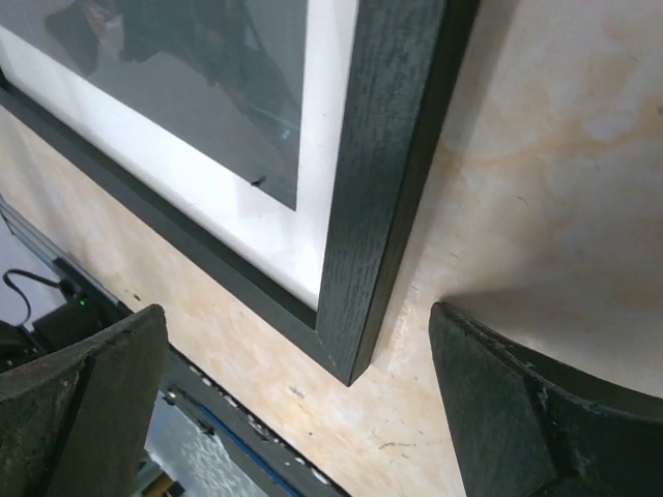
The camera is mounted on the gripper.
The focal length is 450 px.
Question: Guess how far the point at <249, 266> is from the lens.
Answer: 0.214 meters

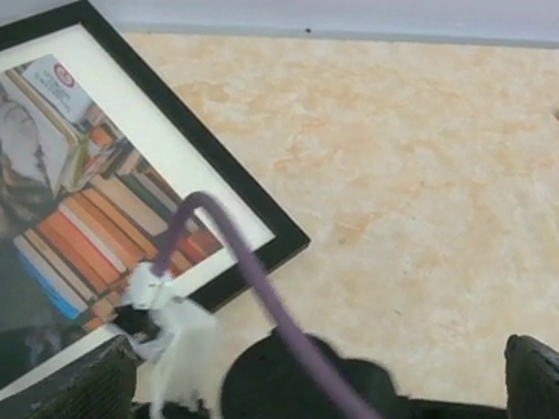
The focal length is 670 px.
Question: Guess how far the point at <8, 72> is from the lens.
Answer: 0.635 meters

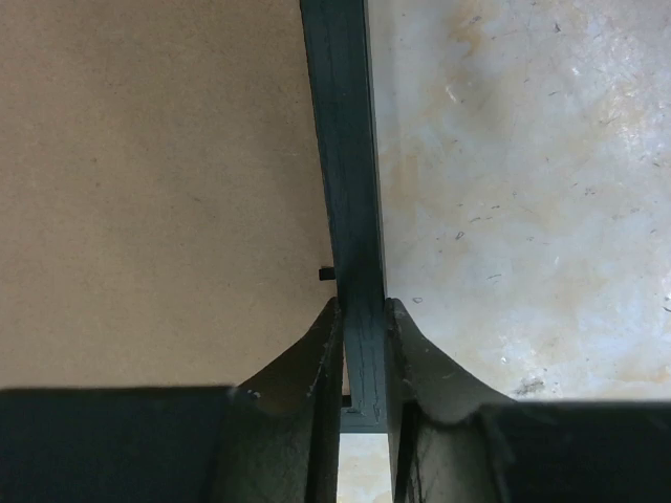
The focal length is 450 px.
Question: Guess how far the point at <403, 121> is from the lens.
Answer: 0.131 meters

